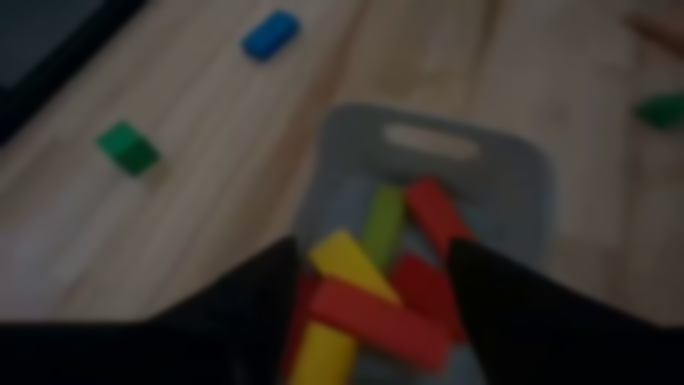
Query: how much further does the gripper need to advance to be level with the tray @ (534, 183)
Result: Around 90 millimeters
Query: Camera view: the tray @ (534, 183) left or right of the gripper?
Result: Right
